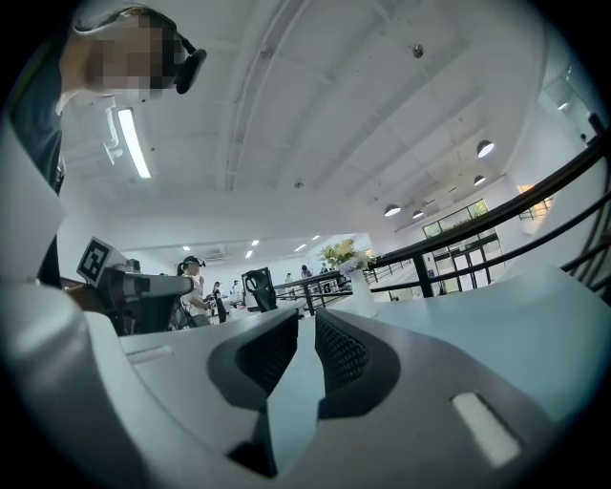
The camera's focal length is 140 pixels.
Pixel (290, 243) vs pixel (427, 273): how much deeper into the scene is the first? No need to be exact. Answer: Looks like 5.0 m.
How distant is pixel (290, 243) from pixel (427, 169)? No need to be exact. Answer: Roughly 5.8 m.
I need to know which is nearer the camera, pixel (302, 124) or pixel (430, 248). Answer: Pixel (430, 248) is the nearer one.
What's farther from the viewpoint: pixel (241, 139) or pixel (427, 169)? Answer: pixel (427, 169)
Camera-to-pixel (229, 260) range? No need to be exact. Answer: About 5.2 m.
